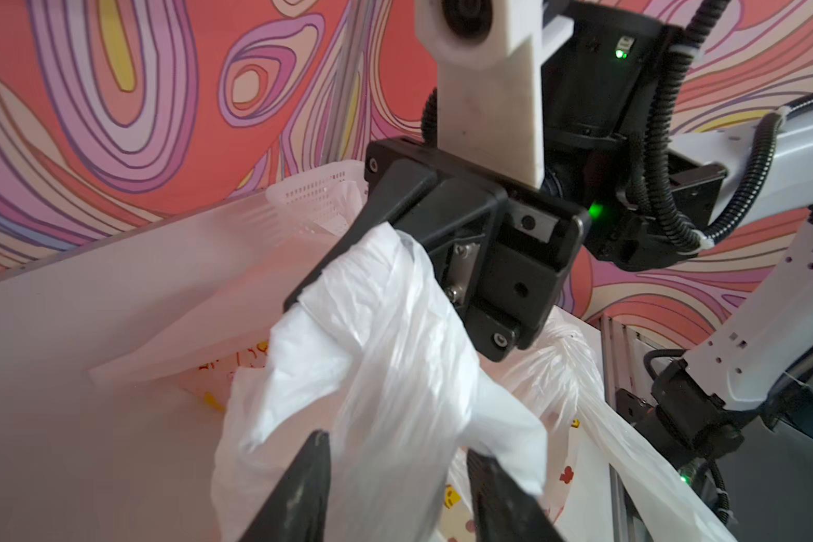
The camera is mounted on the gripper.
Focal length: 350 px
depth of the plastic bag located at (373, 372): 10 cm
